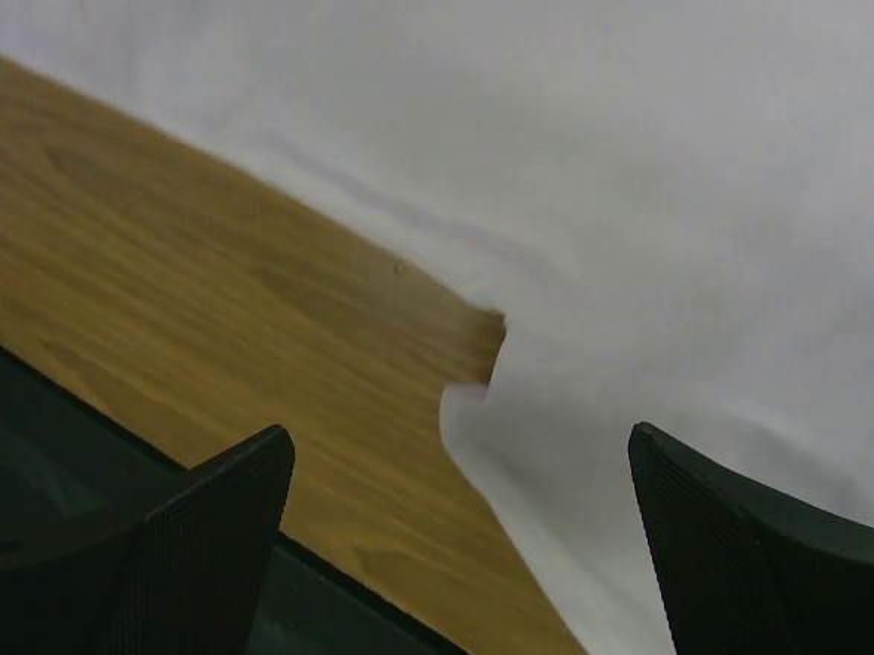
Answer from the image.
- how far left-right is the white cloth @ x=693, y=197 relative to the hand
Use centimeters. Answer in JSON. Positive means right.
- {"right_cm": 6.9}
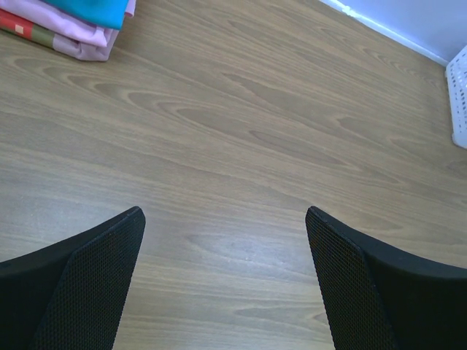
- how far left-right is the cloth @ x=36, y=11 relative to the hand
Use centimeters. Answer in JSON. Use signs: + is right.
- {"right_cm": -18.1}
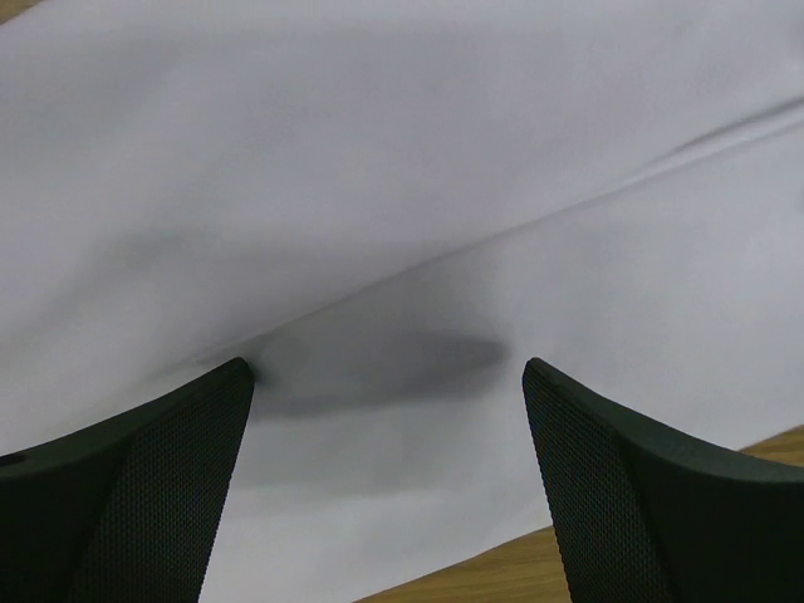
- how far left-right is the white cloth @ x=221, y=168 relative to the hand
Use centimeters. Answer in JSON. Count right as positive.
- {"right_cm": -4.2}
